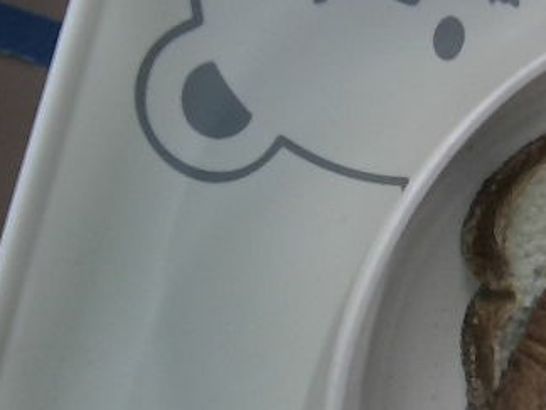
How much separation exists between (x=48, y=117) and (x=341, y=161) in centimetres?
6.9

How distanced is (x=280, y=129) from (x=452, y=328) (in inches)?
2.97

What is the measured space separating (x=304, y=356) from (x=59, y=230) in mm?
68

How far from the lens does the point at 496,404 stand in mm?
189

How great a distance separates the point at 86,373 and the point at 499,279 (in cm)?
10.3

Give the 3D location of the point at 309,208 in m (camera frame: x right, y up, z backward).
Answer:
(0.009, -0.001, -0.190)

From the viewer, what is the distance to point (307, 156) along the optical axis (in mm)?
188

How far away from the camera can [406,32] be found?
194 mm

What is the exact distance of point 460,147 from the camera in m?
0.203

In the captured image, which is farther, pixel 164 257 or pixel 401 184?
pixel 401 184

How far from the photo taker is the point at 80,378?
0.175m

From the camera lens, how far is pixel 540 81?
7.98 inches

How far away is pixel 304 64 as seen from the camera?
7.28 inches

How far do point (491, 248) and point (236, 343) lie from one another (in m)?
0.068

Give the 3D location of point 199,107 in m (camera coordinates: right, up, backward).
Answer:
(-0.016, 0.022, -0.177)

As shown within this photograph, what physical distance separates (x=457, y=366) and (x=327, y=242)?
0.056 m

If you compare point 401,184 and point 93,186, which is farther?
point 401,184

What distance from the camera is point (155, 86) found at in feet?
0.564

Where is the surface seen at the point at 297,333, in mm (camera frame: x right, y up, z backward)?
(6, -32, -194)

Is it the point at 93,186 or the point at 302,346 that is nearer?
the point at 93,186

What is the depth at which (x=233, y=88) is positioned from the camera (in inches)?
7.04
